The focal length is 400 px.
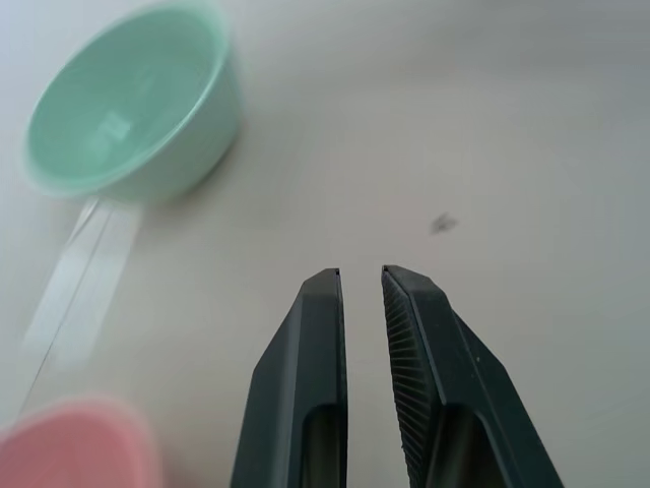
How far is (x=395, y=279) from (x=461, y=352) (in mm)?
25

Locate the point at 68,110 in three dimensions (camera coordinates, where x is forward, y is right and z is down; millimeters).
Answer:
(248, -162, -86)

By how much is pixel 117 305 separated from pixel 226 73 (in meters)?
0.153

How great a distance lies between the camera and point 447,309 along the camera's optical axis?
0.238 feet

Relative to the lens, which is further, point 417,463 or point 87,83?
point 87,83

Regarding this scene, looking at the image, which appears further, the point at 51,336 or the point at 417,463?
the point at 51,336

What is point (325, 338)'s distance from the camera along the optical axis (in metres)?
0.066

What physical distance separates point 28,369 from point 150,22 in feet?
0.755

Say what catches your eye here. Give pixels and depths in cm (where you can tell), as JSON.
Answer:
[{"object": "green bowl", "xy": [132, 101], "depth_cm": 26.6}, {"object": "pink bowl", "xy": [76, 446]}]

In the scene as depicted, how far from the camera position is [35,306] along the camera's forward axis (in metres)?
0.269

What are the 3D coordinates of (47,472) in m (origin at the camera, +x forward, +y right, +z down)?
(0.174, -0.123, 0.100)

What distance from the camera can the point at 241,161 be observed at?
251 millimetres

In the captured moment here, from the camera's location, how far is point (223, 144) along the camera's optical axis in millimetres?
223

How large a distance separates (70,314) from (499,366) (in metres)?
0.272

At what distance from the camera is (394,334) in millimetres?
82

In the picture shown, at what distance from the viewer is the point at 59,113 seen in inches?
9.62

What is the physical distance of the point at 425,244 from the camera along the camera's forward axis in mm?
186
